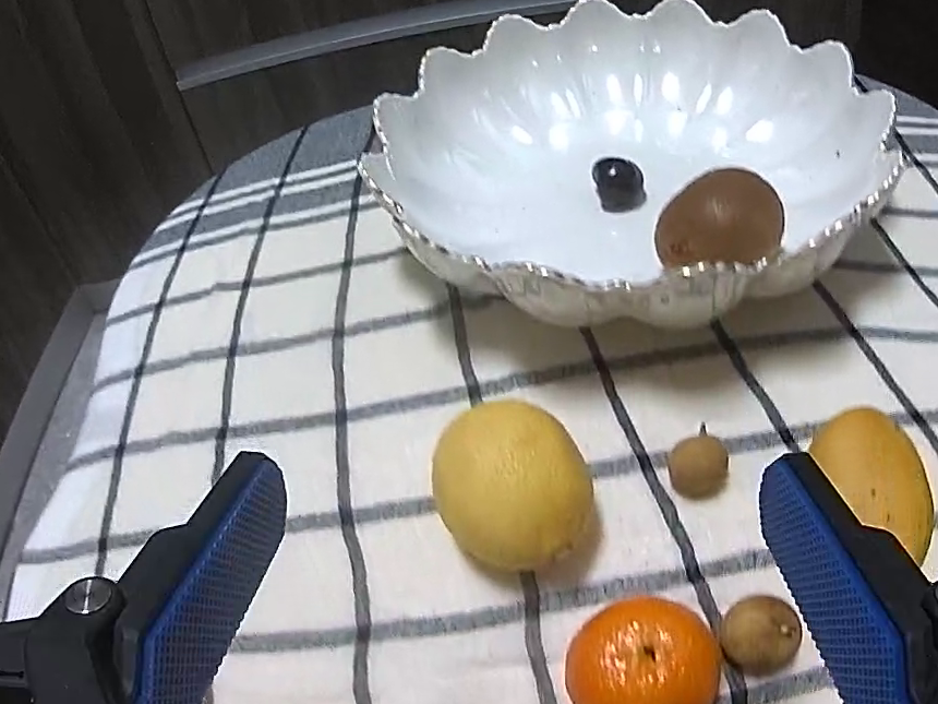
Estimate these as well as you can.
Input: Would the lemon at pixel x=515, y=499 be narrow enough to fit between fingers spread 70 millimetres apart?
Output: yes
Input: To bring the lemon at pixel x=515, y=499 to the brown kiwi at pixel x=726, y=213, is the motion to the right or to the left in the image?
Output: right
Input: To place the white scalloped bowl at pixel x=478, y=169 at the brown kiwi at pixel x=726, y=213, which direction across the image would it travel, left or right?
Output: right
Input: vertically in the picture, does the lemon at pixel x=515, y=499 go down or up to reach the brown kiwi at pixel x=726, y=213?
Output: up
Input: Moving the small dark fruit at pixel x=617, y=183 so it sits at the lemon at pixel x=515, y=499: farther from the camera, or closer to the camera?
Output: closer
